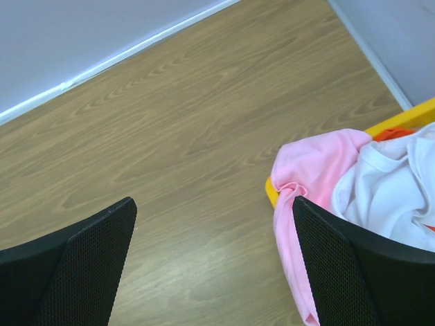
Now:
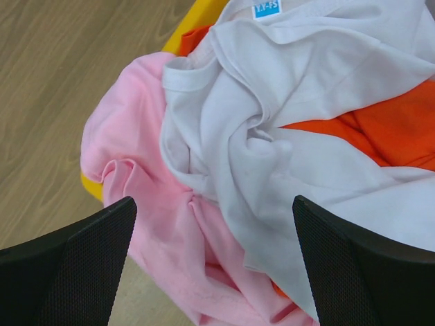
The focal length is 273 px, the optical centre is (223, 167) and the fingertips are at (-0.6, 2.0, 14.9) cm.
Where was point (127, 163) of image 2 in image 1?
[301, 188]
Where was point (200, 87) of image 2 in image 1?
[387, 171]
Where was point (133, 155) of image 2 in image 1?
[306, 186]
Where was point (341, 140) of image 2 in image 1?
out of view
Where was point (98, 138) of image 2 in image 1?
[293, 164]
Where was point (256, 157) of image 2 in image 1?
[418, 238]
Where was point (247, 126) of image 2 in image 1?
[413, 214]
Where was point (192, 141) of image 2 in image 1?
[363, 201]
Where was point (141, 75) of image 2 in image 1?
[345, 141]
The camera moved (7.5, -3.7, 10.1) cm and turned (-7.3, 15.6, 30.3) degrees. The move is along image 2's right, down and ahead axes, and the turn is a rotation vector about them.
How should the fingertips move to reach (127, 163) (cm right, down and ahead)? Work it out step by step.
Same point in image 1: (301, 188)
Lens distortion: small
Without the rotation = (301, 188) rotated by (7.3, -15.6, -30.3) degrees = (219, 132)
Parallax in x = 219 - 127 = 92 px
Pixels from centre = 219 - 223 = -4 px
Depth = (focal length * move right - pixels from centre * move ahead) / parallax = (273 * 7.5 - (-4) * 10.1) / 92 = (2047.5 - (-40.4)) / 92 = 2087.9 / 92 = 22.7 cm
Right of the camera = (x - centre x) * depth / focal length = (127 - 223) * 22.7 / 273 = -8.0 cm
Down from the camera = (y - centre y) * depth / focal length = (163 - 167) * 22.7 / 273 = -0.3 cm
Offset = (right, down, depth) - fingertips = (-8.0, -0.3, 22.7) - (-0.6, 2.0, 14.9) = (-7.4, -2.3, 7.8) cm
If I closed now, would that point be between the fingertips? no
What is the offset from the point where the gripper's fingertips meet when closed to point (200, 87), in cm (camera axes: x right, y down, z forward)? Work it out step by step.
Same point in image 1: (387, 171)
Lens distortion: small
Without the rotation = (387, 171) rotated by (7.3, -15.6, -30.3) degrees = (277, 81)
Parallax in x = 277 - 200 = 77 px
Pixels from centre = 277 - 223 = 54 px
Depth = (focal length * move right - pixels from centre * move ahead) / parallax = (273 * 7.5 - 54 * 10.1) / 77 = (2047.5 - 545.4) / 77 = 1502.1 / 77 = 19.5 cm
Right of the camera = (x - centre x) * depth / focal length = (200 - 223) * 19.5 / 273 = -1.6 cm
Down from the camera = (y - centre y) * depth / focal length = (87 - 167) * 19.5 / 273 = -5.7 cm
Offset = (right, down, depth) - fingertips = (-1.6, -5.7, 19.5) - (-0.6, 2.0, 14.9) = (-1.0, -7.7, 4.6) cm
If I closed now, would that point be between the fingertips? no
